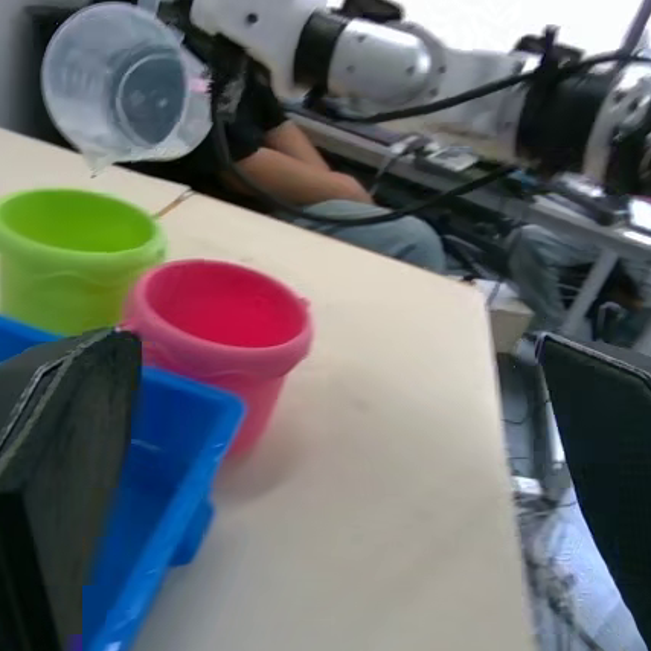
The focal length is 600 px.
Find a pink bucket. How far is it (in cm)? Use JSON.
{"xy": [215, 323], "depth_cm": 38.6}
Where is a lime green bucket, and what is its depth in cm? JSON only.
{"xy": [46, 293], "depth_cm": 36.3}
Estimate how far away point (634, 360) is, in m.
0.082
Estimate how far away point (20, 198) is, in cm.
38.5
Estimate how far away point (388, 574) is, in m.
0.315
